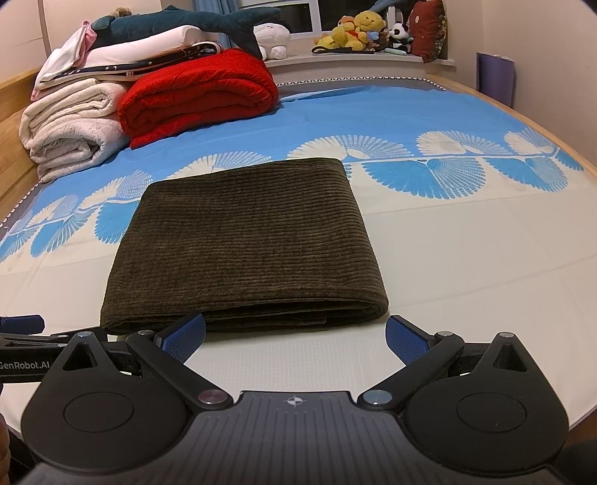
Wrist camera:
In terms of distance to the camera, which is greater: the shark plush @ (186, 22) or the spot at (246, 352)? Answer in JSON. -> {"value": "shark plush @ (186, 22)"}
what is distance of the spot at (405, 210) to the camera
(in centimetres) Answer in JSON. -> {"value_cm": 41.3}
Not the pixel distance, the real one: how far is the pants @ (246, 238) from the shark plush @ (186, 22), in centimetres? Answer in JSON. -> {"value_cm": 106.3}
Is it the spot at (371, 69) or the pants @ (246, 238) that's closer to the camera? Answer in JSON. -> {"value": "pants @ (246, 238)"}
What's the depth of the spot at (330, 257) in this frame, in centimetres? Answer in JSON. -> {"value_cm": 29.9}
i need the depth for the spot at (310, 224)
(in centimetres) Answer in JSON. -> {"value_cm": 34.5}
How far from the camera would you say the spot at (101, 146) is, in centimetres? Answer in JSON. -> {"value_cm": 81.9}
